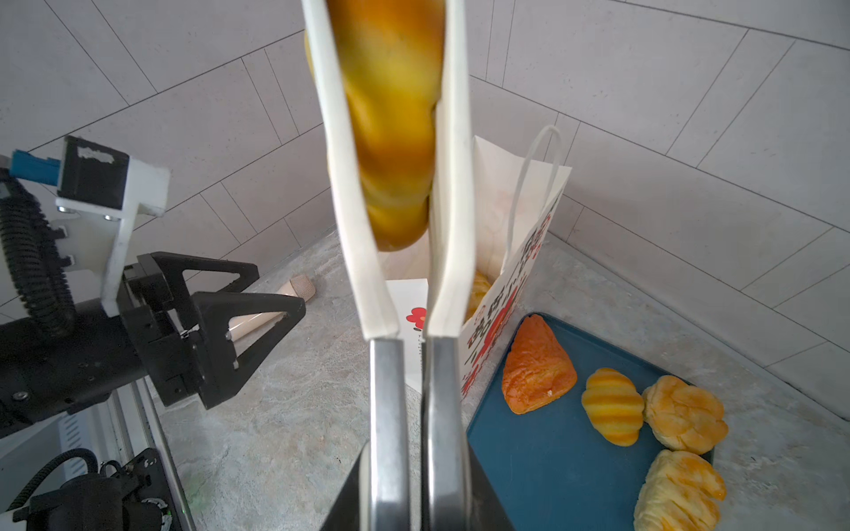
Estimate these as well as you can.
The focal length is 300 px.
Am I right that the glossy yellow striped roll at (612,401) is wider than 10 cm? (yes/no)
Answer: No.
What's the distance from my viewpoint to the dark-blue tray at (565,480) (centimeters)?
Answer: Approx. 38.1 cm.
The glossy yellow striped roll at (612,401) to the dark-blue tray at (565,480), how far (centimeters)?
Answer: Approx. 11.2 cm.
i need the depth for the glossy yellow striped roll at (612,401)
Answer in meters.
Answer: Approx. 0.379 m.
